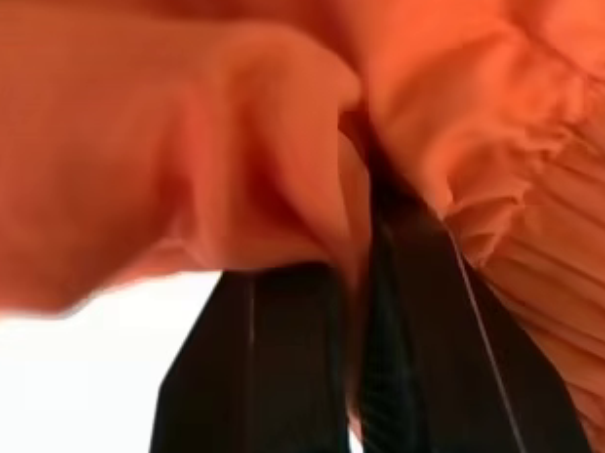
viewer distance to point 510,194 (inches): 4
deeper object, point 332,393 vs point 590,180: point 590,180
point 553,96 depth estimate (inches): 4
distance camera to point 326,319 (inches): 3
